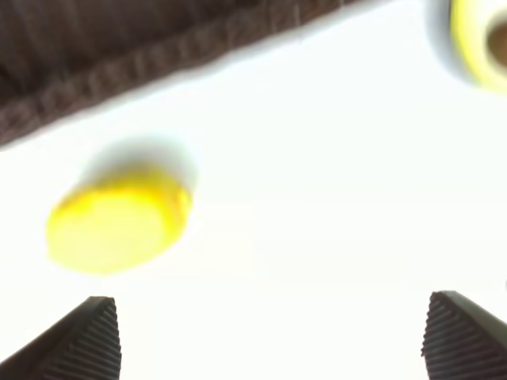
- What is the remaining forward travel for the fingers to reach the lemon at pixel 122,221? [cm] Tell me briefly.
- 13.0 centimetres along the approach axis.
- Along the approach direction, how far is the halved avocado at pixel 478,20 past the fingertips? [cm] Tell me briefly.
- 20.0 centimetres ahead.
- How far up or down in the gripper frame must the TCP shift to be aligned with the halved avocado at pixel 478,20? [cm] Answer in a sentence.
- You need 5.8 centimetres up.
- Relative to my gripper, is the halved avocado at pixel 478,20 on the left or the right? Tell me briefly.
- Looks like right.
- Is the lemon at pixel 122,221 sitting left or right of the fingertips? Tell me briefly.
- Hmm, left.
